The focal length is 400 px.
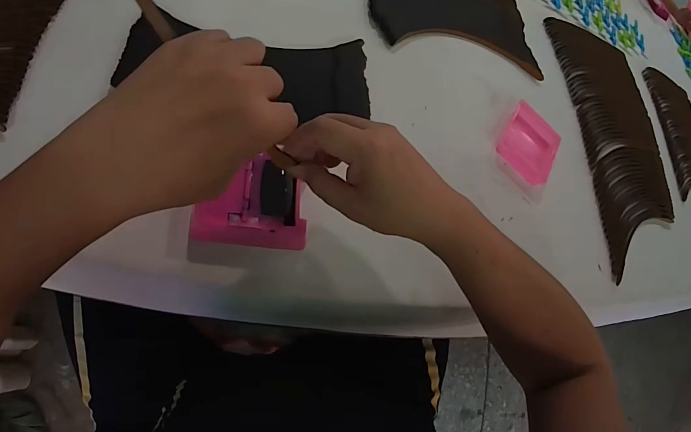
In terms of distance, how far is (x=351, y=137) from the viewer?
0.287m

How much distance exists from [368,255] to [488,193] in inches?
7.36

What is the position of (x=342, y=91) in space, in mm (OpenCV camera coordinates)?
(-1, -150, 468)

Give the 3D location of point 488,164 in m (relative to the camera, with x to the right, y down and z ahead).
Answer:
(0.192, -0.063, 0.502)

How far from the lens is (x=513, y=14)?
2.033ft

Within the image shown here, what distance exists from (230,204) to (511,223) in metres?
0.350

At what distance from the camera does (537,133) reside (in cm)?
53.6

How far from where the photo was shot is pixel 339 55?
0.481 m

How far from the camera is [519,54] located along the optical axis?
58.2 centimetres

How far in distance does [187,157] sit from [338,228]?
0.838ft

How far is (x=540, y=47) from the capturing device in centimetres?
61.2

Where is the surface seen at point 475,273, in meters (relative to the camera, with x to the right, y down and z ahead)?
(0.110, 0.049, 0.321)

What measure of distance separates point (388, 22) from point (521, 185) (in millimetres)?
291

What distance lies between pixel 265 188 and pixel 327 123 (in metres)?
0.106

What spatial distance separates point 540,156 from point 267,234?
0.408 meters

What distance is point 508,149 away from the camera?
1.691 feet

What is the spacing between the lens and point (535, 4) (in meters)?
0.661

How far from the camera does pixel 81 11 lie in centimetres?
39.1
